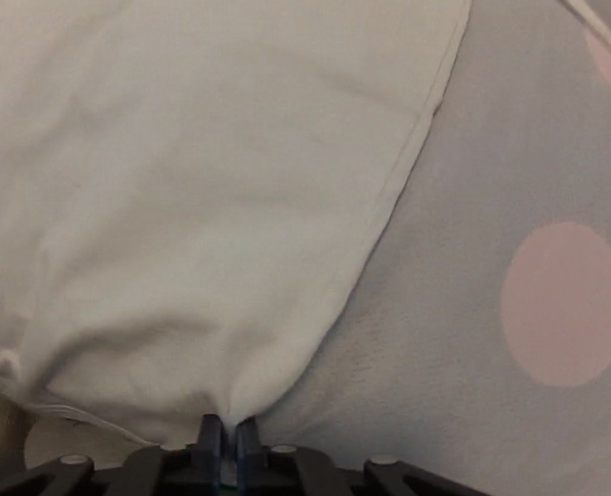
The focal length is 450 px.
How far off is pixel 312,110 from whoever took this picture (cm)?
18.0 centimeters
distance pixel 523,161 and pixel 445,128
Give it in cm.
3.8 centimeters
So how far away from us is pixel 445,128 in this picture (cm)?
18.4 centimeters
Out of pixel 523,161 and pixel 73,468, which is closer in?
pixel 73,468
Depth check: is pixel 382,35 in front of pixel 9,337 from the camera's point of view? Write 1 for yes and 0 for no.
0
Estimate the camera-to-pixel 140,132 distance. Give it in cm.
17.4 centimeters
